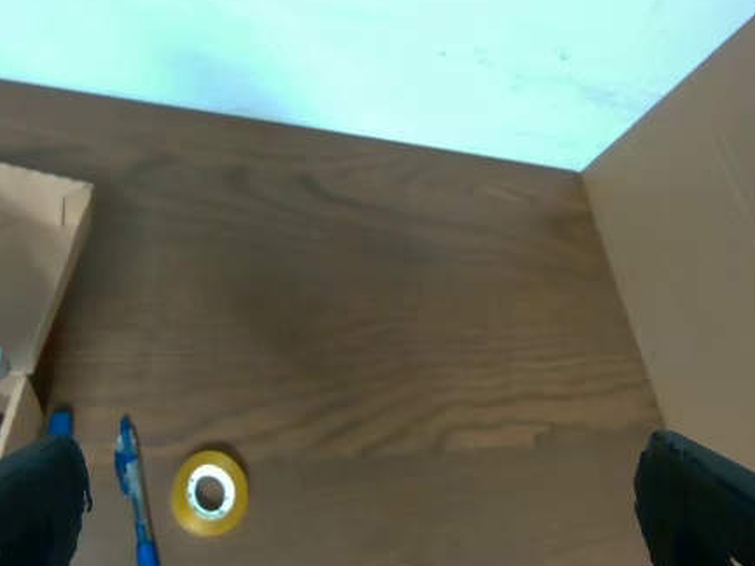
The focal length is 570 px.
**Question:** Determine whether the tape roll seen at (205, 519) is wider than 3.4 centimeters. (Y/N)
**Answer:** Y

